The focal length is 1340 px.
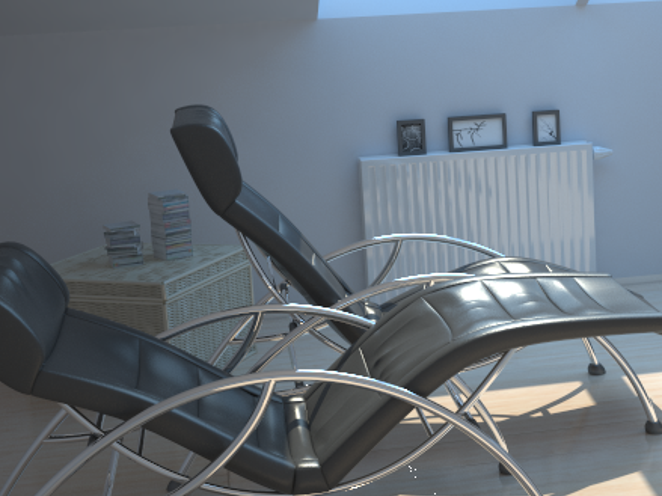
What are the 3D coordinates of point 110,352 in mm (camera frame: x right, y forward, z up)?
(-651, 4122, -308)

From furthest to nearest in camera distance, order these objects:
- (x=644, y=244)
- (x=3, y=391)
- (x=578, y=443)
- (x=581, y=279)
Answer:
(x=644, y=244) > (x=3, y=391) > (x=578, y=443) > (x=581, y=279)

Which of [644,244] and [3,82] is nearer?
[3,82]

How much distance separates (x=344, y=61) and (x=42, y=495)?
3.52 meters

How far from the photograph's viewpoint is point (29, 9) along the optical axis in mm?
6305

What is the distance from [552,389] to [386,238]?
0.92 metres

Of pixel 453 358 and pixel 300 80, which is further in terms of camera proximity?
pixel 300 80

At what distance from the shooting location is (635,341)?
602 cm

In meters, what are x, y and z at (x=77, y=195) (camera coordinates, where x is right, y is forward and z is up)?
(-1.23, 6.72, 0.26)

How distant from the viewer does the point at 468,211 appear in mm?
6782

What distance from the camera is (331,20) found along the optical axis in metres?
6.65

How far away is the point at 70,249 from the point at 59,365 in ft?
10.1

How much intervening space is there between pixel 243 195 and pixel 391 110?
1874 mm

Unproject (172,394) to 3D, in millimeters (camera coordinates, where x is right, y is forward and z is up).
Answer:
(-458, 4030, -427)

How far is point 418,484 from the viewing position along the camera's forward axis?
180 inches

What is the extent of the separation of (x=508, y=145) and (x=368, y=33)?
927mm

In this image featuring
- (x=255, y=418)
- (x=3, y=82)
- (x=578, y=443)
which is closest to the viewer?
(x=255, y=418)

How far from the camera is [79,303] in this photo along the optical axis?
5793mm

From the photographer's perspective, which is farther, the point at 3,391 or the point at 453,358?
the point at 3,391

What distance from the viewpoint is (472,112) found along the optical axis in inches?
268

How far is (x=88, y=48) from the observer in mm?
6583

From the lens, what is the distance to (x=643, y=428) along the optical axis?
4.90m

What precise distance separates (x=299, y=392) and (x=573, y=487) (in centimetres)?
100
